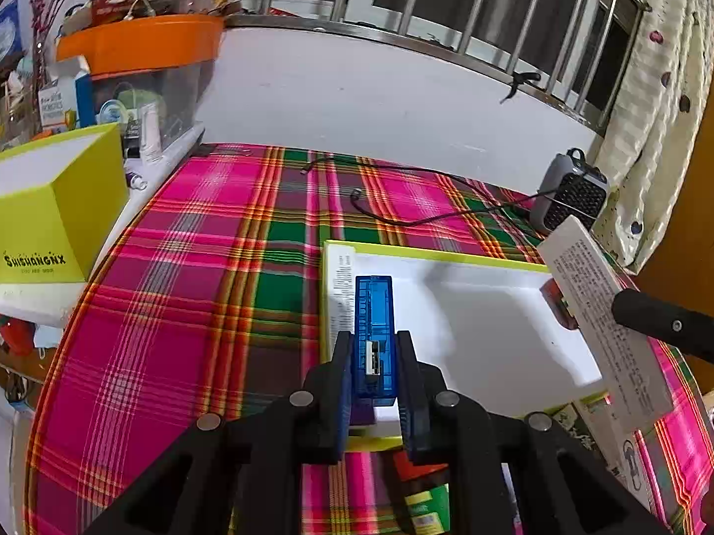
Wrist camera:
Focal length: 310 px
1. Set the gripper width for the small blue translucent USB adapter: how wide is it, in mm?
16
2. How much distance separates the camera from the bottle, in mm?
116
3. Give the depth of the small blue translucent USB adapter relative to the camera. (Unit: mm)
117
